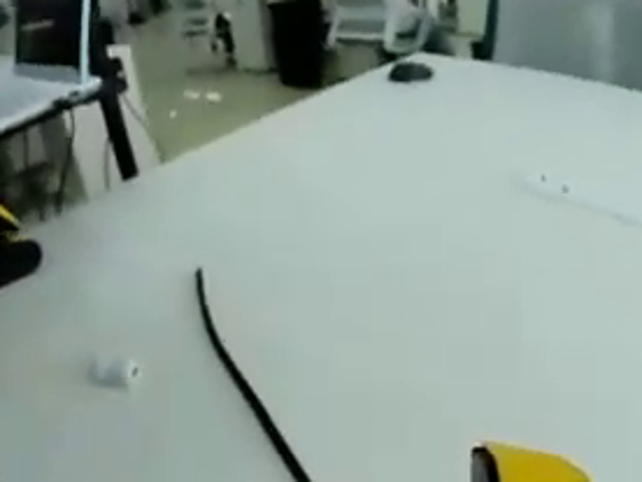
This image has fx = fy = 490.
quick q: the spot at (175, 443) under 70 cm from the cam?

Yep.

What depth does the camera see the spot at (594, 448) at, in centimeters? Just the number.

26.3

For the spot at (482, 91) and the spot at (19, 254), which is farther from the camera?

spot at (482, 91)

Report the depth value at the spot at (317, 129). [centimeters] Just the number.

76.7

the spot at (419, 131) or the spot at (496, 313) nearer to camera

spot at (496, 313)

